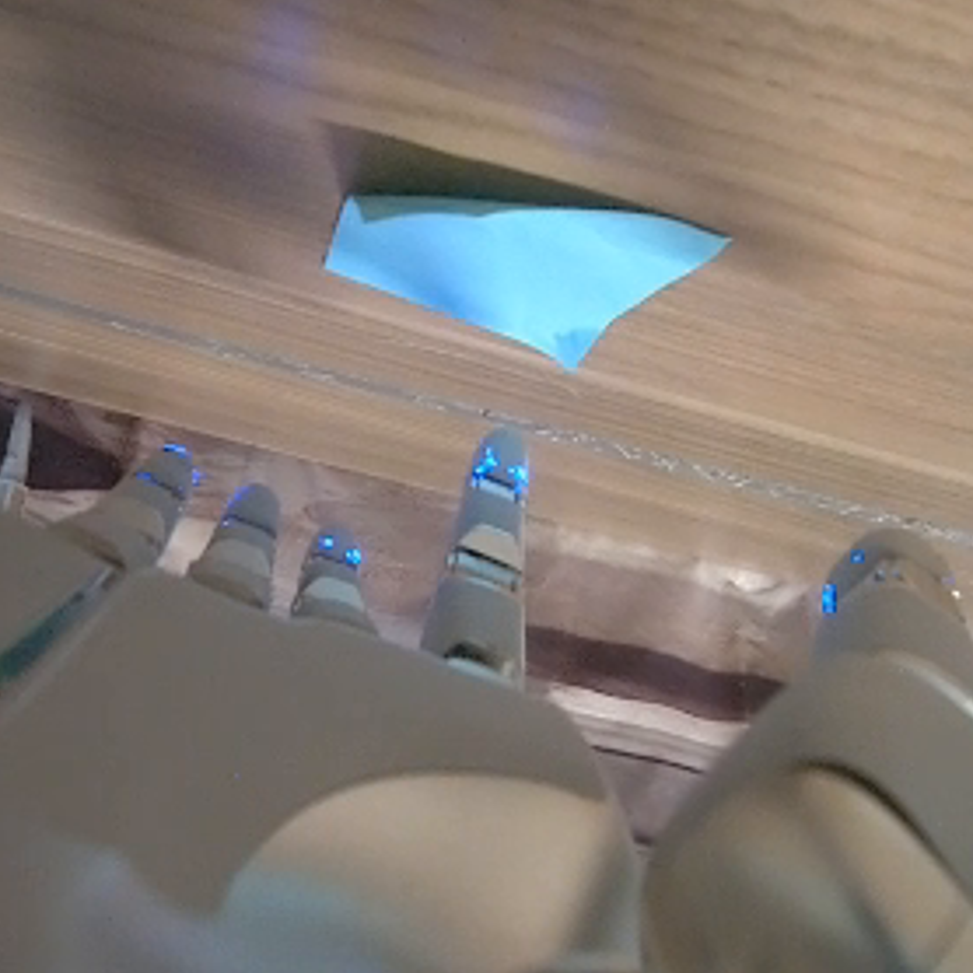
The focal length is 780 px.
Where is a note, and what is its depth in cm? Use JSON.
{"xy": [523, 264], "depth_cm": 18.0}
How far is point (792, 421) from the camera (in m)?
0.25
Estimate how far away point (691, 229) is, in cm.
15.2
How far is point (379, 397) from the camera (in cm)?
34.3
